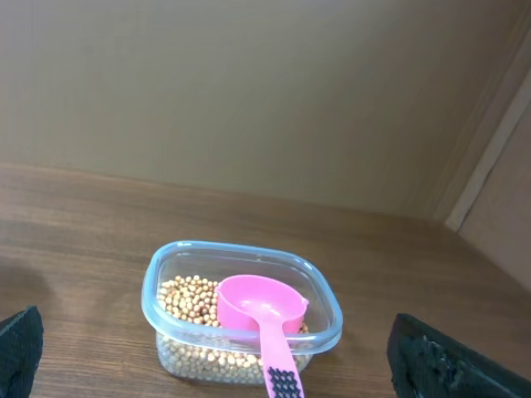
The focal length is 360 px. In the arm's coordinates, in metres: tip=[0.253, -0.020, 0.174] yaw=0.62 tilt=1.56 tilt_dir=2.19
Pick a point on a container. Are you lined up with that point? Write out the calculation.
Container: at (194, 344)
Where the gripper would land if lowered vertically: below the image
Error right in the image ≈ 0.007 m
Error up in the image ≈ 0.110 m
Image right, in the arm's axes = (cos(yaw), sin(yaw)) = (cos(0.62), sin(0.62)) = (0.814, 0.581)
Image up, in the arm's axes = (-sin(yaw), cos(yaw)) = (-0.581, 0.814)
Move = error right × image right + error up × image up = 0.007 × (0.814, 0.581) + 0.110 × (-0.581, 0.814) = (-0.058, 0.094) m
Target = tip + move = (0.253, -0.020) + (-0.058, 0.094) = (0.195, 0.074) m
Length of the move = √((-0.058)² + 0.094²) = 0.110 m
Lined up (within 0.02 m)? 0.110 ≥ 0.02, so no
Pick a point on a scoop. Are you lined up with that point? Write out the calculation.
Scoop: at (260, 304)
Where the gripper would land if lowered vertically: below the image
Error right in the image ≈ 0.066 m
Error up in the image ≈ 0.182 m
Image right, in the arm's axes = (cos(yaw), sin(yaw)) = (cos(0.62), sin(0.62)) = (0.814, 0.581)
Image up, in the arm's axes = (-sin(yaw), cos(yaw)) = (-0.581, 0.814)
Move = error right × image right + error up × image up = 0.066 × (0.814, 0.581) + 0.182 × (-0.581, 0.814) = (-0.052, 0.186) m
Target = tip + move = (0.253, -0.020) + (-0.052, 0.186) = (0.201, 0.166) m
Length of the move = √((-0.052)² + 0.186²) = 0.193 m
Lined up (within 0.02 m)? 0.193 ≥ 0.02, so no
